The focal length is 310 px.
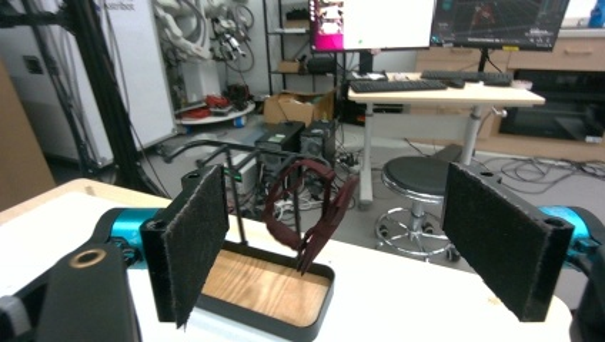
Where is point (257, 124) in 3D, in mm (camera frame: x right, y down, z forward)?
(-437, -450, 3048)

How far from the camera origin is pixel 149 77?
2244 millimetres

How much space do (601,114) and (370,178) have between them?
156.4 centimetres

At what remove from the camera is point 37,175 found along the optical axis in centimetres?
173.8

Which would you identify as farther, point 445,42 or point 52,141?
point 52,141

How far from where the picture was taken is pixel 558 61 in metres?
1.91

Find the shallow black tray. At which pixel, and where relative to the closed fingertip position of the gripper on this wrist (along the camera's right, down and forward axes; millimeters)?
(314,314), offset (6, 164, 253)

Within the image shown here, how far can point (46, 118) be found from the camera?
198.6 cm

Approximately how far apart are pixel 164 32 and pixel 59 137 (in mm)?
1111

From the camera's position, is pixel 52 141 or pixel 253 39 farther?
pixel 253 39

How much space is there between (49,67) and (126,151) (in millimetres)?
429

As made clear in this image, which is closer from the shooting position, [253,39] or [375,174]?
[375,174]

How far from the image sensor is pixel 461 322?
1.195 feet

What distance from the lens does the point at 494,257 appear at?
0.08 m

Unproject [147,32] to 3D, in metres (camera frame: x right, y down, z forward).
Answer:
(-1.080, -0.970, 2.154)

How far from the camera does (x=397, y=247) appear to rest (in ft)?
4.39

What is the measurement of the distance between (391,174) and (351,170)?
0.95 m

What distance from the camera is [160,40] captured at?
2481mm

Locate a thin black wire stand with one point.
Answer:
[233, 185]
